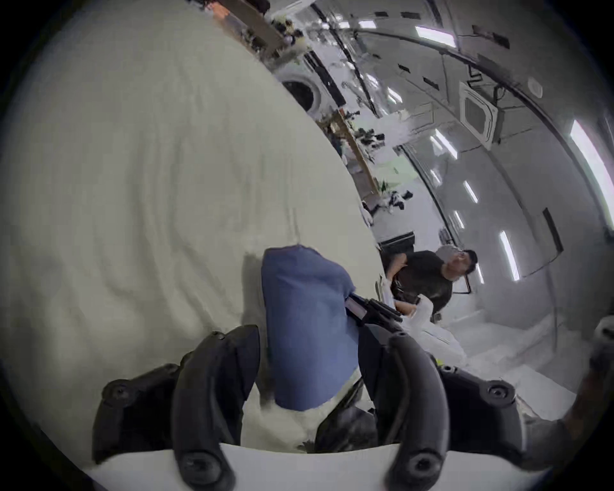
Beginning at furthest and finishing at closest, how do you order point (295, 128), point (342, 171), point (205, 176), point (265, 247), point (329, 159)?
point (342, 171) → point (329, 159) → point (295, 128) → point (265, 247) → point (205, 176)

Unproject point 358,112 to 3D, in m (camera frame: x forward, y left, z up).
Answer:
(5.324, -1.876, 4.872)

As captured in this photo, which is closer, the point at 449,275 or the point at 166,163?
the point at 166,163

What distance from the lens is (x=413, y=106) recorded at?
16.156 ft

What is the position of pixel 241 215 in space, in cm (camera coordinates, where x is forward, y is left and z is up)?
(17.3, 6.5, 3.0)

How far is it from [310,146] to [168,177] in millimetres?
526

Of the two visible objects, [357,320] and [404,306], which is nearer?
[357,320]

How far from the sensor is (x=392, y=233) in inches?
219.08

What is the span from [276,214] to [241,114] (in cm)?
17.8

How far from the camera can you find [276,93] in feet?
1.537

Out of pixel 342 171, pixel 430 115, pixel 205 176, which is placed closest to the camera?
pixel 205 176

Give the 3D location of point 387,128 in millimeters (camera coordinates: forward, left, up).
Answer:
(5349, -2947, 4314)

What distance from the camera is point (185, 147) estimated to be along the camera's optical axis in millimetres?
127

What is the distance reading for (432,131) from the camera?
17.074 feet

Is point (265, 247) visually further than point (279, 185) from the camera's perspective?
No

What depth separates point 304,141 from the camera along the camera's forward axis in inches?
19.52

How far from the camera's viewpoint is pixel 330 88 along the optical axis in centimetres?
107.1

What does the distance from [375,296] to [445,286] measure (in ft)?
3.406

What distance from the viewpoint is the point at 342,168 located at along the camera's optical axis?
41.29 inches

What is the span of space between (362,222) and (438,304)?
3.331ft

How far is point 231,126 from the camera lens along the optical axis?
0.645 feet

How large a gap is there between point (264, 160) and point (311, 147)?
0.354 m
